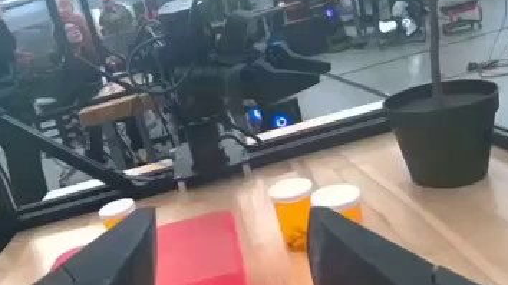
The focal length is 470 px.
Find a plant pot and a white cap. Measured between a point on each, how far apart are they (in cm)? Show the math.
Plant pot: pixel (442, 129), depth ≈ 49.2 cm
White cap: pixel (289, 191), depth ≈ 47.9 cm
Gap in the image plane ≈ 17.8 cm
Depth gap = 49.2 - 47.9 = 1.3 cm
Total distance = √(gap in the image plane² + depth gap²) = √(17.8² + 1.3²) = 17.8 cm
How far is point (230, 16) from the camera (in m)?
0.605
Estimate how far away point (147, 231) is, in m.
0.088
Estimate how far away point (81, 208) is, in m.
0.783
